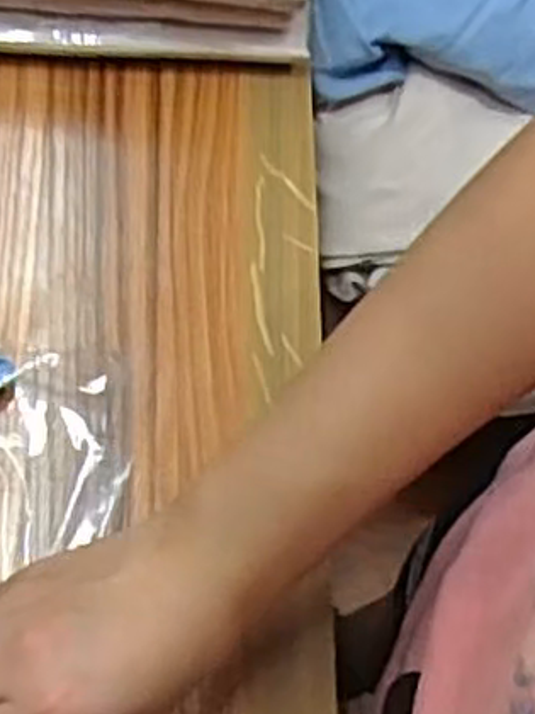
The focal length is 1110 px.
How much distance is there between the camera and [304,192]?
54.8 cm

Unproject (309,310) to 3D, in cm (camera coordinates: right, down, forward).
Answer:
(1.9, -2.2, 52.3)

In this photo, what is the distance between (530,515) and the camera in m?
0.342

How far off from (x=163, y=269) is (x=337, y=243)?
0.318m

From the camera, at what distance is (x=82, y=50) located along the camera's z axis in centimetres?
55.0

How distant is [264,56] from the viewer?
1.850 feet

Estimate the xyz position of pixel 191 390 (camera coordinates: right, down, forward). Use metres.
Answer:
(-0.034, 0.015, 0.493)

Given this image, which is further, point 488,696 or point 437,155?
point 437,155

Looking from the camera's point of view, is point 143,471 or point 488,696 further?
point 143,471

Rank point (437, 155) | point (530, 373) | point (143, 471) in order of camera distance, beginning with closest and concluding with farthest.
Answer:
point (530, 373)
point (143, 471)
point (437, 155)

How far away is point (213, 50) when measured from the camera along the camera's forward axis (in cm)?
55.9

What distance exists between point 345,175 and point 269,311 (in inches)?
12.79

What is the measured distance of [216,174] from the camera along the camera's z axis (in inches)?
21.52

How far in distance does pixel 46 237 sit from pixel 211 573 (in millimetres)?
212

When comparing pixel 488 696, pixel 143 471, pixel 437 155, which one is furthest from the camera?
pixel 437 155

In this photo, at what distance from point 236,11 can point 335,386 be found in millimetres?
245

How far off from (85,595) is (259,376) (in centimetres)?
16.3

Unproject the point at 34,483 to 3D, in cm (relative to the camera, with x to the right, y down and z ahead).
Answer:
(-10.0, 5.4, 46.9)

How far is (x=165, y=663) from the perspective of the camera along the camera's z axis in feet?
1.190

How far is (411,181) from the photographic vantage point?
2.687ft

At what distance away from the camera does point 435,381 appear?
0.367m

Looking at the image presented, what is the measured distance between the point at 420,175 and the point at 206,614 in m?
0.516
